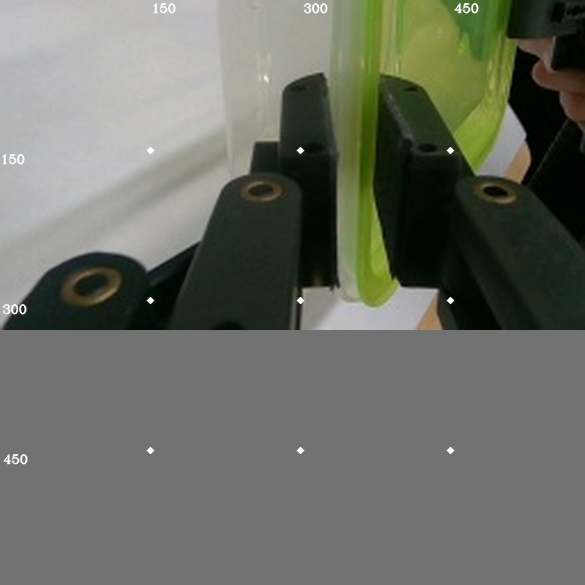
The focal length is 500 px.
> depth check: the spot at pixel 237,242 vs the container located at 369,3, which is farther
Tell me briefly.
The container located at 369,3 is the more distant one.
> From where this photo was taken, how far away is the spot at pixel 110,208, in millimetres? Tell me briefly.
195 millimeters, roughly.
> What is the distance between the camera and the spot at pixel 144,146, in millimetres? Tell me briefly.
The depth is 215 millimeters.
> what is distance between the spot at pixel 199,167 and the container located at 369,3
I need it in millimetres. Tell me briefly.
Close to 147 millimeters.
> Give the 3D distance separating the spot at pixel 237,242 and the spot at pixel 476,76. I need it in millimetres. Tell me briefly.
approx 169 millimeters
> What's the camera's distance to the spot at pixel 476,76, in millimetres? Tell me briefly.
Looks like 203 millimeters.
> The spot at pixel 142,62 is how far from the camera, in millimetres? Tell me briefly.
Around 231 millimeters.
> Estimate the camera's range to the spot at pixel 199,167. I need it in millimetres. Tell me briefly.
I'd estimate 229 millimeters.
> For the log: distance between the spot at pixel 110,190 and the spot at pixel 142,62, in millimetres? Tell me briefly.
About 66 millimeters apart.
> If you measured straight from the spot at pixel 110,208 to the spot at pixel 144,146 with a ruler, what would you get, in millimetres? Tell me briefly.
That's roughly 32 millimeters.
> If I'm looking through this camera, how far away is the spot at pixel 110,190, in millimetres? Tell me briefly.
The depth is 198 millimeters.
